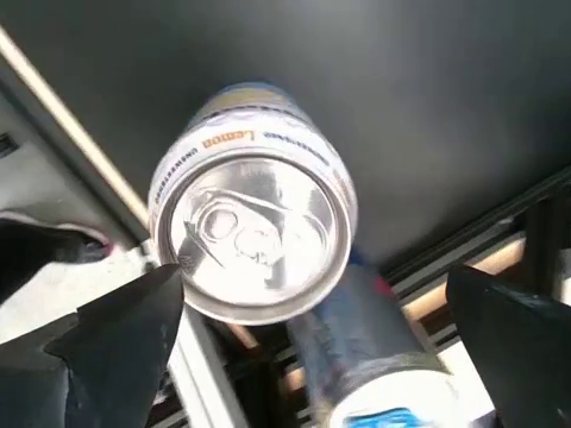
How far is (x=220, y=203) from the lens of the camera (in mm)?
114

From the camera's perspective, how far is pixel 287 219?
0.381 feet

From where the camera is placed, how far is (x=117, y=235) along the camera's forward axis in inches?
8.95

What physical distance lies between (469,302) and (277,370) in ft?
0.648

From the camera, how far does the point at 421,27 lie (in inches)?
8.57

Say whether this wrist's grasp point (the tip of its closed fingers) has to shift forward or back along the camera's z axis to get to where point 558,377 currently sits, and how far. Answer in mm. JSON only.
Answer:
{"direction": "back", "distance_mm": 40}

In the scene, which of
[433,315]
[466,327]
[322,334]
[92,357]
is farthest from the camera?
[433,315]

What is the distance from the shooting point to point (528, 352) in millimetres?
76

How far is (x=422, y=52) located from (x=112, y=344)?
22.2cm

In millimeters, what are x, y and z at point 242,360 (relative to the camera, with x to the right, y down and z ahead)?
(-30, 102, 267)

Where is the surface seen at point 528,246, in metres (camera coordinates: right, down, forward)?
(0.147, 0.020, 0.236)

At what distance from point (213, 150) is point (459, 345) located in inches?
9.55

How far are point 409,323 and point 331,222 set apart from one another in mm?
72

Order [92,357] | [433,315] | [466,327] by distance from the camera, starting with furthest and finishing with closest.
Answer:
[433,315]
[466,327]
[92,357]

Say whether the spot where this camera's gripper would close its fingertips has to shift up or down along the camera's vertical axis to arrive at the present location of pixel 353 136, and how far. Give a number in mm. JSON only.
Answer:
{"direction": "up", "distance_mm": 66}

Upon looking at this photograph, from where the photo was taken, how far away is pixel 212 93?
0.210 m

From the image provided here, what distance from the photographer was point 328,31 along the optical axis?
210mm

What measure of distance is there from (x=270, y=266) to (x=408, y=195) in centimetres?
15.6

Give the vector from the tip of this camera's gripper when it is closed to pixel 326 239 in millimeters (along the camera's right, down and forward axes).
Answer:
(5, -11, 11)

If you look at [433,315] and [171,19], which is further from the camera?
[433,315]

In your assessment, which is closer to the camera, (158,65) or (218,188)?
(218,188)

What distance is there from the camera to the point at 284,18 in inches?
8.03

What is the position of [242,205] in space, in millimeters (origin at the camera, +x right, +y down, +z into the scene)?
(-13, -3, 114)

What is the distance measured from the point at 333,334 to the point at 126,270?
14.2cm

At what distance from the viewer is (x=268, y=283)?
0.124 meters

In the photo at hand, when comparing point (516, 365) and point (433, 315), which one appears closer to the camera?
point (516, 365)

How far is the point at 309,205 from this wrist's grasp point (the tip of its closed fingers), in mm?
23
